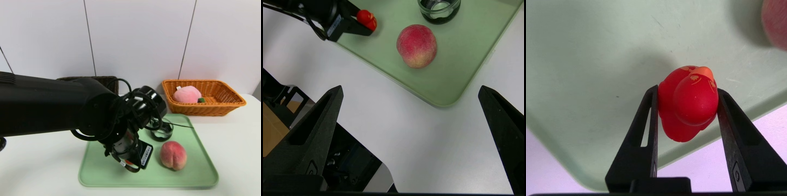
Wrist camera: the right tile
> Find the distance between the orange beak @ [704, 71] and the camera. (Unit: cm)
Looking through the camera, the orange beak @ [704, 71] is about 11.8 centimeters away.
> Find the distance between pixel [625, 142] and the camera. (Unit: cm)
Looking through the camera, pixel [625, 142] is about 9.0 centimeters away.
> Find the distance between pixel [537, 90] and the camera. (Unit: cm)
Looking through the camera, pixel [537, 90] is about 17.1 centimeters away.
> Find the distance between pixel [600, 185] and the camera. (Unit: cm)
Looking through the camera, pixel [600, 185] is about 19.8 centimeters away.
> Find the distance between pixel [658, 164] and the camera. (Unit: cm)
Looking through the camera, pixel [658, 164] is about 18.3 centimeters away.
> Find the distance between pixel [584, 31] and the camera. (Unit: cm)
Looking through the camera, pixel [584, 31] is about 15.2 centimeters away.
